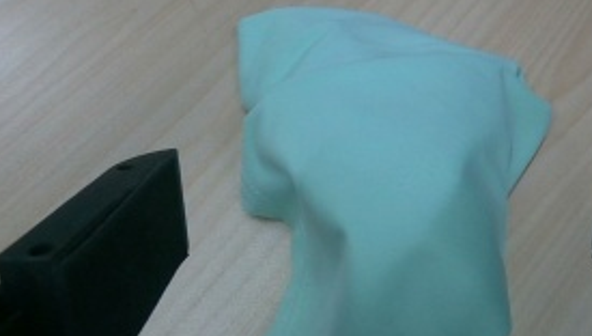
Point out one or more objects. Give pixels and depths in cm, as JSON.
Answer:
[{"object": "cloth", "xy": [382, 188], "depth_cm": 12.1}]

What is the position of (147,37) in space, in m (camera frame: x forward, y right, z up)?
(0.220, -0.067, 0.060)

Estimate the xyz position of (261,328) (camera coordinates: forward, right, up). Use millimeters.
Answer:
(172, -11, -56)

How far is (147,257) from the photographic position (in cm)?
8.5

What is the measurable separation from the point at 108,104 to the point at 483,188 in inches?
6.33

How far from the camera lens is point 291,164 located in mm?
140

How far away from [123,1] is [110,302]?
0.191m

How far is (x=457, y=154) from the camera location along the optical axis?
0.125 meters

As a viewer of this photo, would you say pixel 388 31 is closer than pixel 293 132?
No

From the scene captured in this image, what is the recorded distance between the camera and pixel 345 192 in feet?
0.408

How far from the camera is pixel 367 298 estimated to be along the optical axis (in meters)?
0.112

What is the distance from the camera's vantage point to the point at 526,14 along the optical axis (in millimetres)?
204

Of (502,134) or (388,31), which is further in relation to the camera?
(388,31)

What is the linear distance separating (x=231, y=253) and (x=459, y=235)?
9.7cm

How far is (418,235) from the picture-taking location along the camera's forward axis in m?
0.111

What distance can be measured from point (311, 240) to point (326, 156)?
0.092 ft

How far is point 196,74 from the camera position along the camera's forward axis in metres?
0.210

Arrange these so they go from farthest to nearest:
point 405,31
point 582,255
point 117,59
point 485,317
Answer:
point 117,59, point 405,31, point 582,255, point 485,317
